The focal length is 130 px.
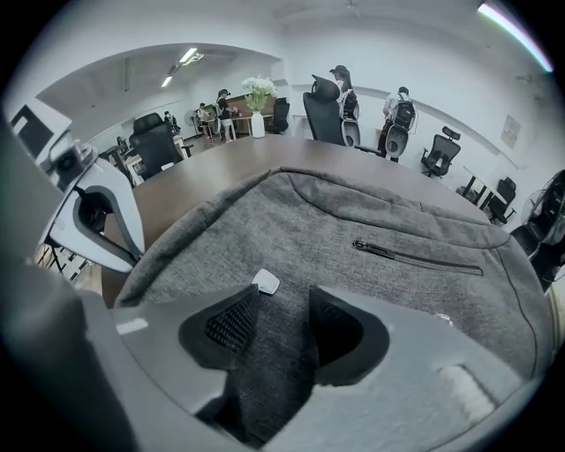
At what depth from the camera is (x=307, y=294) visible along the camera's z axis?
0.356 feet

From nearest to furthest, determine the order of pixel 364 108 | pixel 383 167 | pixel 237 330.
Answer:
pixel 237 330, pixel 383 167, pixel 364 108

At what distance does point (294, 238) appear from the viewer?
130mm

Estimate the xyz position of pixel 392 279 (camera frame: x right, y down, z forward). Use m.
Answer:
(0.094, 0.049, 0.090)

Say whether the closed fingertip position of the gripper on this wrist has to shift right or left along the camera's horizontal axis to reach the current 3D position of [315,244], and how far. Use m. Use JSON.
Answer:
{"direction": "right", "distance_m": 0.038}

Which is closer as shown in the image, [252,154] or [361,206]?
[361,206]

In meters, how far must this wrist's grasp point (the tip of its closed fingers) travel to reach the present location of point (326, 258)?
0.05

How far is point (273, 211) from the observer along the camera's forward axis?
0.15 meters

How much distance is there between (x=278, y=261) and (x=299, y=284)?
2.7 cm

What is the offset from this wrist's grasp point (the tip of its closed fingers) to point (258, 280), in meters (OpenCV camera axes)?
(-0.015, 0.001, 0.008)

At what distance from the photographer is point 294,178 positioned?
0.16 m

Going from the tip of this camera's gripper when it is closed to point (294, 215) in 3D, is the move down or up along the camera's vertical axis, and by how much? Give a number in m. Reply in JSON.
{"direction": "up", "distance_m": 0.059}

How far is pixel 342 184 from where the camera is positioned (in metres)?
0.15

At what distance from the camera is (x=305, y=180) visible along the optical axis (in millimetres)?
160

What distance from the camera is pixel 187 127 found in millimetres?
3847

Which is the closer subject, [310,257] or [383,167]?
[310,257]

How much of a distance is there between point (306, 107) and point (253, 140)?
450 mm

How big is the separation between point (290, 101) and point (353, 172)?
3.85m

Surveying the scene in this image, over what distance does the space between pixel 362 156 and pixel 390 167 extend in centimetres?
9.8

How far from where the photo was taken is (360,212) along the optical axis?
0.14m

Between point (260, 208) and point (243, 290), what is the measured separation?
8.8 cm

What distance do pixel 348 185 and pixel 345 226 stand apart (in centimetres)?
5.4

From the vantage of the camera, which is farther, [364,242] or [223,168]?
[223,168]

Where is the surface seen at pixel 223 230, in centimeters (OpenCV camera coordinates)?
(-6.3, 1.0, 13.7)

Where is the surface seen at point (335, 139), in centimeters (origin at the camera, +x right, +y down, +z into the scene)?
(42.5, -66.9, 93.8)

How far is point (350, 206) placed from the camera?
0.471ft

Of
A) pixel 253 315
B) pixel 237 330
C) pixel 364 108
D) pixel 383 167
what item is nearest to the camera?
pixel 237 330
